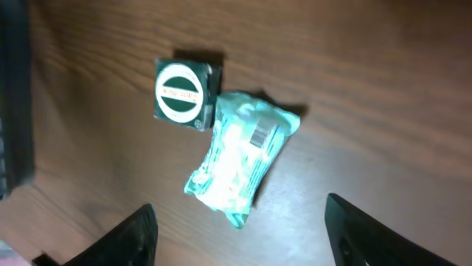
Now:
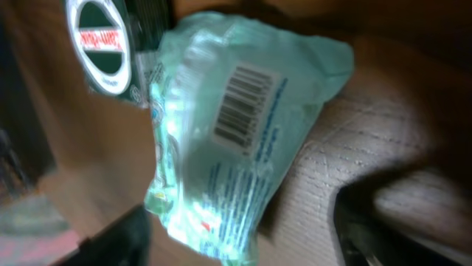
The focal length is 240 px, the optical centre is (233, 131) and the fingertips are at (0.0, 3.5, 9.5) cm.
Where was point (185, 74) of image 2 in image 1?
[238, 119]
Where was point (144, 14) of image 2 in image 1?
[212, 89]
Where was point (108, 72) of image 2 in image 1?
[177, 110]
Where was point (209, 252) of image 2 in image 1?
[229, 205]
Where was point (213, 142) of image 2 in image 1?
[247, 146]
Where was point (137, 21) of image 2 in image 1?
[209, 92]
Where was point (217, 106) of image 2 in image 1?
[251, 133]
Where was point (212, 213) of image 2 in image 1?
[238, 181]
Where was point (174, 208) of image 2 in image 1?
[208, 185]
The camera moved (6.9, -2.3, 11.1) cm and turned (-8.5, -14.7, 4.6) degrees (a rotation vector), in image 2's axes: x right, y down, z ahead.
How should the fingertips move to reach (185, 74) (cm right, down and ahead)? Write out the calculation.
Match in image 1: (238, 119)
Lens distortion: small
With the camera's turn undone = (238, 119) rotated by (8.5, 14.7, -4.6) degrees = (300, 78)
Shift in x = 300 - 185 = 115 px
Pixels from centre = 300 - 233 = 67 px
Depth = (focal length * move right - pixels from centre * move ahead) / shift = (240 * 6.9 - 67 * 11.1) / 115 = (1656 - 743.7) / 115 = 912.3 / 115 = 7.9 cm
Right of the camera = (x - centre x) * depth / focal length = (185 - 233) * 7.9 / 240 = -1.6 cm
Down from the camera = (y - centre y) * depth / focal length = (74 - 131) * 7.9 / 240 = -1.9 cm
Offset = (right, down, depth) - fingertips = (-1.6, -1.9, 7.9) - (0.0, 3.5, 9.5) = (-1.6, -5.4, -1.6) cm
Between the fingers? no
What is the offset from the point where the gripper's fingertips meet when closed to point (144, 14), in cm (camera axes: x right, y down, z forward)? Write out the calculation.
Match in image 1: (212, 89)
Lens distortion: small
With the camera's turn undone = (212, 89) rotated by (8.5, 14.7, -4.6) degrees = (269, 50)
Shift in x = 269 - 144 = 125 px
Pixels from centre = 269 - 233 = 36 px
Depth = (focal length * move right - pixels from centre * move ahead) / shift = (240 * 6.9 - 36 * 11.1) / 125 = (1656 - 399.6) / 125 = 1256.4 / 125 = 10.1 cm
Right of the camera = (x - centre x) * depth / focal length = (144 - 233) * 10.1 / 240 = -3.7 cm
Down from the camera = (y - centre y) * depth / focal length = (14 - 131) * 10.1 / 240 = -4.9 cm
Offset = (right, down, depth) - fingertips = (-3.7, -4.9, 10.1) - (0.0, 3.5, 9.5) = (-3.7, -8.4, 0.6) cm
Between the fingers? no
